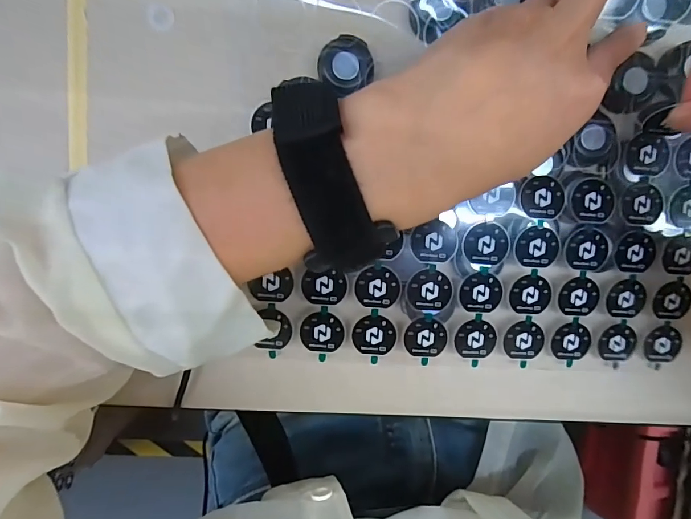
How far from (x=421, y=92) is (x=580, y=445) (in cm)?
70.7

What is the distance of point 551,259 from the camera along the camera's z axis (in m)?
0.22

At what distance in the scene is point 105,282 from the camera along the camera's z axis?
140mm

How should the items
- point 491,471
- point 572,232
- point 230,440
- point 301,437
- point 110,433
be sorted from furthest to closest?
point 110,433
point 230,440
point 301,437
point 491,471
point 572,232

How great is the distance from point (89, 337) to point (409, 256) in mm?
146

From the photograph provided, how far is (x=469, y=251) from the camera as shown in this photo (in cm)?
22.3

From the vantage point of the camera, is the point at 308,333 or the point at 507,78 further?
the point at 308,333

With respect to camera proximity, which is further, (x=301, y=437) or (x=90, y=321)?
(x=301, y=437)

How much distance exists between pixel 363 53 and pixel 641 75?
153 millimetres

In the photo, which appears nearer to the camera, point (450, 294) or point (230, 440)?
point (450, 294)

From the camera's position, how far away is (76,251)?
5.38 inches

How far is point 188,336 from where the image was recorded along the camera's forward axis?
153mm

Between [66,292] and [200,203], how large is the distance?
0.158ft

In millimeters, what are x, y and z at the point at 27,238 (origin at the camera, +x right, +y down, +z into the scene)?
(-95, -6, 134)

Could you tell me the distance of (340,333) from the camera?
235 millimetres

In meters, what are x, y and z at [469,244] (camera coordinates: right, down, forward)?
(0.069, -0.008, 0.222)

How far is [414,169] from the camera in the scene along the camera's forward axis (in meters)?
0.13

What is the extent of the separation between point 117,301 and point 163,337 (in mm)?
20

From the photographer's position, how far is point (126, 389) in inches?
9.02

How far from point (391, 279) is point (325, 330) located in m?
0.05

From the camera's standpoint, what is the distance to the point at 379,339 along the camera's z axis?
0.764 feet

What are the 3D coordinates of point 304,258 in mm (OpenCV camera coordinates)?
(-14, -1, 147)

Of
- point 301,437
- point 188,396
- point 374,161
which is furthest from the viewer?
point 301,437
